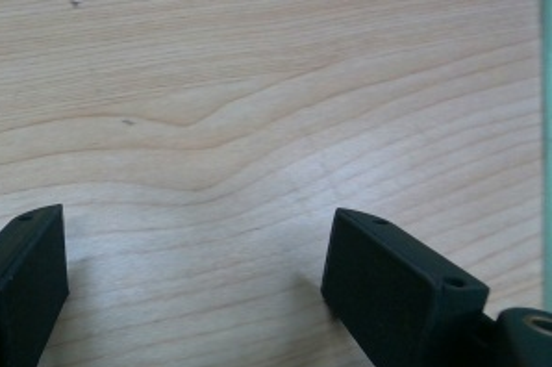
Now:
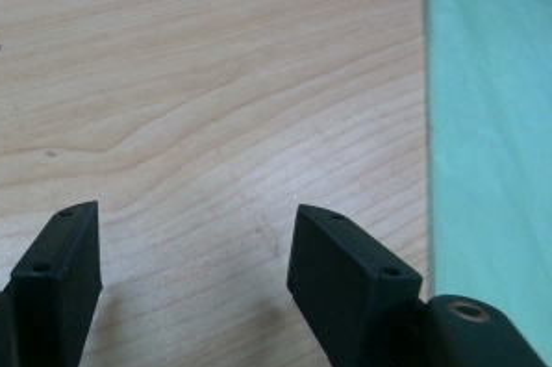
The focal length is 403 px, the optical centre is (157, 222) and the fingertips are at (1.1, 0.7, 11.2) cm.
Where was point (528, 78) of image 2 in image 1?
out of view
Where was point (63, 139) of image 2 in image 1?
[142, 109]
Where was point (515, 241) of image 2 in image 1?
out of view
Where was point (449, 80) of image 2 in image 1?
out of view
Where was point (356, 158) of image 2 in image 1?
[463, 164]
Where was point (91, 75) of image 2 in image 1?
[174, 43]
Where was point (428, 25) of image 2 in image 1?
[546, 28]
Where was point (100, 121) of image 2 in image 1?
[183, 94]
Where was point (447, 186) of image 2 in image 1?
out of view
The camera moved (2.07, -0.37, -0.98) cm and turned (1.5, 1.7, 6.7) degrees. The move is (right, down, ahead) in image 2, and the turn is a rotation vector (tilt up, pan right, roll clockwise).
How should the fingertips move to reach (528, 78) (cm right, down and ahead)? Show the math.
Match in image 1: out of view, so can't triangulate
Estimated depth ≈ 15.4 cm
Right of the camera = (x - centre x) × depth / focal length = (528 - 157) × 15.4 / 403 = 14.2 cm
Down from the camera = (y - centre y) × depth / focal length = (78 - 222) × 15.4 / 403 = -5.5 cm
From the fingertips = (right, down, depth) - fingertips = (14.2, -5.5, 15.4) - (1.1, 0.7, 11.2) = (13.1, -6.2, 4.2) cm
Between the fingers? no
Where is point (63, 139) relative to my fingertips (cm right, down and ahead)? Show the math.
Match in image 1: (142, 109)
Lens distortion: small
With the camera's turn undone = (142, 109) rotated by (-1.5, -1.7, -6.7) degrees = (118, 123)
Shift in x = 118 - 63 = 55 px
Pixels from centre = 118 - 157 = -39 px
Depth = (focal length × move right - pixels from centre × move ahead) / shift = (403 × 2.07 - (-39) × (-0.98)) / 55 = (834.21 - 38.22) / 55 = 795.99 / 55 = 14.5 cm
Right of the camera = (x - centre x) × depth / focal length = (63 - 157) × 14.5 / 403 = -3.4 cm
Down from the camera = (y - centre y) × depth / focal length = (139 - 222) × 14.5 / 403 = -3.0 cm
From the fingertips = (right, down, depth) - fingertips = (-3.4, -3.0, 14.5) - (1.1, 0.7, 11.2) = (-4.5, -3.7, 3.3) cm
Between the fingers? no
